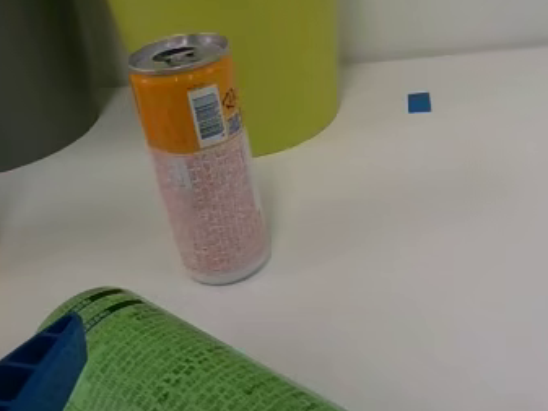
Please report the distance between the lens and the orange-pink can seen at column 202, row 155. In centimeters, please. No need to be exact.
The depth is 32 centimetres.
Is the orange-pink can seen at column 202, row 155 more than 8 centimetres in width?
no
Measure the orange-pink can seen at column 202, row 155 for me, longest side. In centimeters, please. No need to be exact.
My estimate is 14 centimetres.
